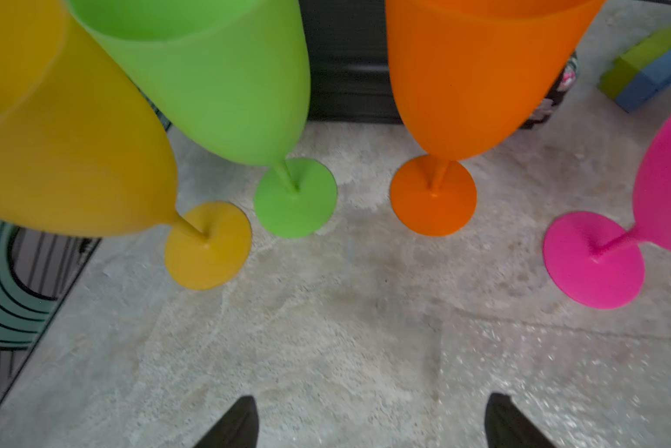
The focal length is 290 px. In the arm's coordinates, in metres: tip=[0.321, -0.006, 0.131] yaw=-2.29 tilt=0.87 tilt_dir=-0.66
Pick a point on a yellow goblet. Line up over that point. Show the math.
Yellow goblet: at (67, 162)
Where the gripper would land: (382, 383)
Gap right in the picture ≈ -0.113 m
Gap up in the picture ≈ 0.075 m
Picture right, in the arm's axes = (cos(yaw), sin(yaw)) = (cos(-2.29), sin(-2.29)) = (-0.659, -0.752)
Picture up, in the arm's axes = (-sin(yaw), cos(yaw)) = (0.752, -0.659)
Move = gap right · picture right + gap up · picture up = -0.113 · (-0.659, -0.752) + 0.075 · (0.752, -0.659) = (0.131, 0.036) m
Goal = tip + move = (0.321, -0.006) + (0.131, 0.036) = (0.452, 0.030) m
Length of the move = √(0.131² + 0.036²) = 0.136 m
Lined up to begin with (within 0.02 m)? 0.136 ≥ 0.02, so no
